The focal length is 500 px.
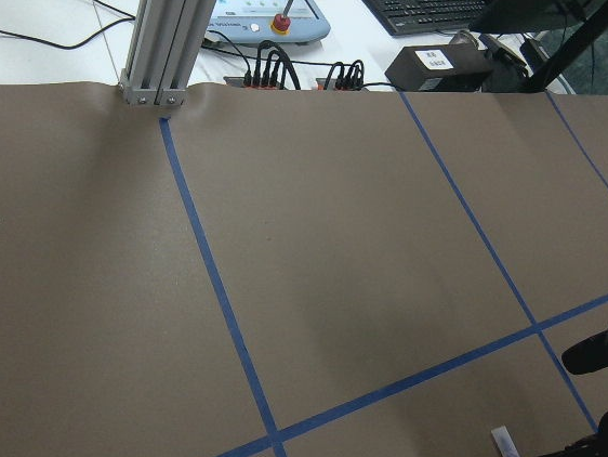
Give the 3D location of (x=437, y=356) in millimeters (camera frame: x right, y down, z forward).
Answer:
(147, 142, 559)

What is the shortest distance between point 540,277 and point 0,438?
2.161ft

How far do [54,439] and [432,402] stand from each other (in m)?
0.36

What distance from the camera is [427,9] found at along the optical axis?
1188 mm

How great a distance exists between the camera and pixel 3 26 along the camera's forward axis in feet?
2.17

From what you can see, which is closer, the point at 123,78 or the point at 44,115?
the point at 44,115

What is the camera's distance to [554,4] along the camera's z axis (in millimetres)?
1010

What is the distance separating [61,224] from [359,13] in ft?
2.77

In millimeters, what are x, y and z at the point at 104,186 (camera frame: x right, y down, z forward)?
(-195, -41, 485)

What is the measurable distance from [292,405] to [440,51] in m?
0.80

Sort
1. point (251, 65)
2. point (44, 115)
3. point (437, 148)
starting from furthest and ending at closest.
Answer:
1. point (251, 65)
2. point (437, 148)
3. point (44, 115)

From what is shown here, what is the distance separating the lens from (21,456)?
0.35 metres

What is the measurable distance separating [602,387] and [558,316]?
9.9 centimetres

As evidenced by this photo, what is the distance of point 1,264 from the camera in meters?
0.41

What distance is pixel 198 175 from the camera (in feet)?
1.77

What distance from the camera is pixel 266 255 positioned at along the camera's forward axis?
528 mm

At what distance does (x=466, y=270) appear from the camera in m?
0.65

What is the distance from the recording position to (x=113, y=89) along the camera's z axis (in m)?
0.54

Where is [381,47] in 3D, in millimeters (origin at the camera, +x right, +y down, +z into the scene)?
(160, -376, 1043)

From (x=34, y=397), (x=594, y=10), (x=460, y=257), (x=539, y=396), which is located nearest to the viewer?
(x=34, y=397)

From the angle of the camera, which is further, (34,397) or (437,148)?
(437,148)

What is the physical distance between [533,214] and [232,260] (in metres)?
0.51
